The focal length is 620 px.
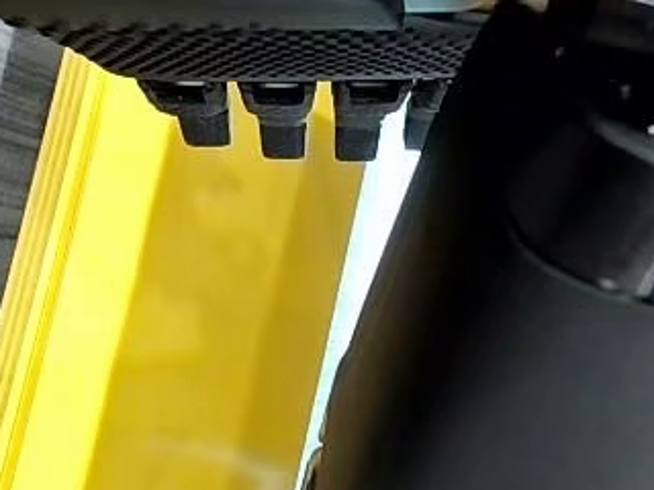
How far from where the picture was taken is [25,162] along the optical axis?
27.20 inches

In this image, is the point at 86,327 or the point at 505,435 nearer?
the point at 505,435

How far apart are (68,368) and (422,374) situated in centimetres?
57.0

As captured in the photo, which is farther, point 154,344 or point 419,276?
point 154,344

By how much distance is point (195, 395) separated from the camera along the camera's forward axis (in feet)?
2.317

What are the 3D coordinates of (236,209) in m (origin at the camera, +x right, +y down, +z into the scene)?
(-0.102, -0.040, 0.702)

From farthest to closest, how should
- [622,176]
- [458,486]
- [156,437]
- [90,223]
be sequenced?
[156,437] → [90,223] → [458,486] → [622,176]

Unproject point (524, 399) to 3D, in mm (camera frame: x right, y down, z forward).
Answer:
(19, 15, 61)

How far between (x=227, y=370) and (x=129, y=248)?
21.6cm

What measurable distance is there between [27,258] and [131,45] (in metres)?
0.527

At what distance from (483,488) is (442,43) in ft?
0.180

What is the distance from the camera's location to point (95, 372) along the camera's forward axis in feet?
1.948

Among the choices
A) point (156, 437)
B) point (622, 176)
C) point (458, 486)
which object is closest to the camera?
point (622, 176)

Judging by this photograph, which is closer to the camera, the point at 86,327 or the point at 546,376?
the point at 546,376

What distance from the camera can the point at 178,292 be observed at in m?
0.660

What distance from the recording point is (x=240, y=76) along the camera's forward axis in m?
0.106

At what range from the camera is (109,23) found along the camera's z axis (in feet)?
0.241

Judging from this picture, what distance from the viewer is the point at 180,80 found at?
0.114 meters

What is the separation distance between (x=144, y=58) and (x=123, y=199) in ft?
1.679

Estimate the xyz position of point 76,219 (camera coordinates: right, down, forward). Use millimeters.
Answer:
(-220, -22, 550)

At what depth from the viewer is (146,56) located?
3.80 inches

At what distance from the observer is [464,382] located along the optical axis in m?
0.063

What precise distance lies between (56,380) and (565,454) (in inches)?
22.57
